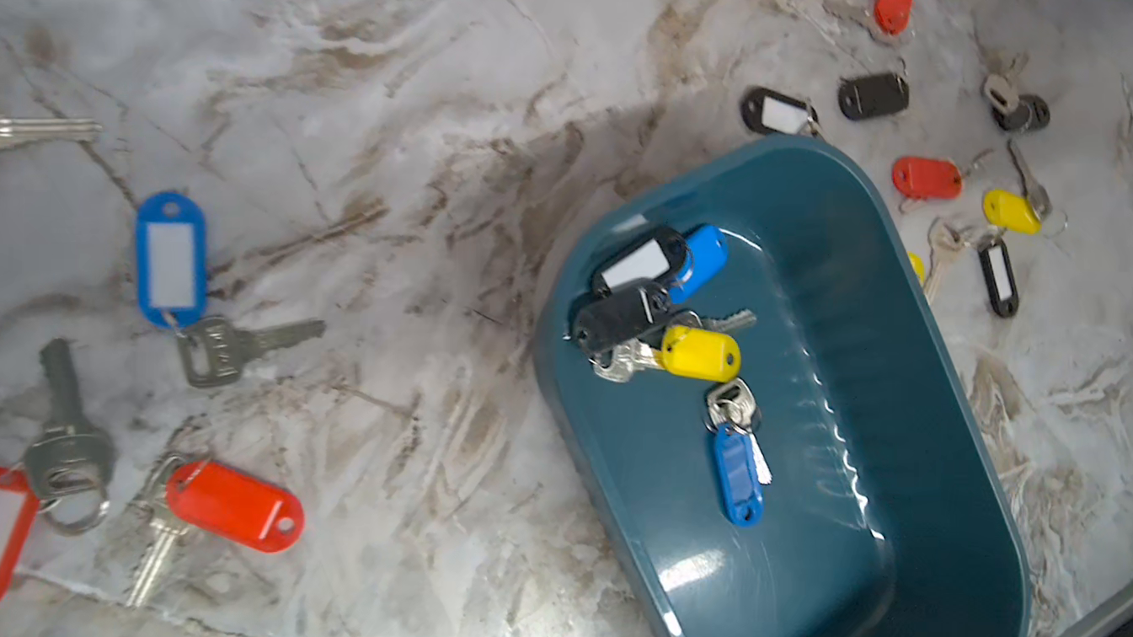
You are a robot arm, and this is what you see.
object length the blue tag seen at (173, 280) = 5 cm.
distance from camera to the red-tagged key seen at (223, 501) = 21 cm.
